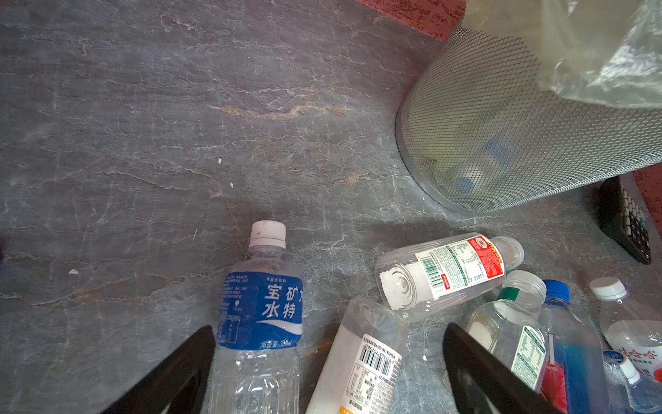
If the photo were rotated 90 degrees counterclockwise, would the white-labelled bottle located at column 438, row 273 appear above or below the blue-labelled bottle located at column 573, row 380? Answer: below
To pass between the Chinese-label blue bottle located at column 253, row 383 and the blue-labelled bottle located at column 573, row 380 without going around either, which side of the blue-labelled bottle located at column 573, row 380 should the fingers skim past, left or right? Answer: left
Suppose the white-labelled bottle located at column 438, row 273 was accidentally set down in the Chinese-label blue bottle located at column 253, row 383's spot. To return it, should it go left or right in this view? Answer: right
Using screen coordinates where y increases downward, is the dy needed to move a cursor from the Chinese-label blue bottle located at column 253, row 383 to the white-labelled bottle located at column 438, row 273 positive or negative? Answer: negative
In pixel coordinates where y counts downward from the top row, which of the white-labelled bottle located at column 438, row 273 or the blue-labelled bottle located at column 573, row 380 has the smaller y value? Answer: the white-labelled bottle
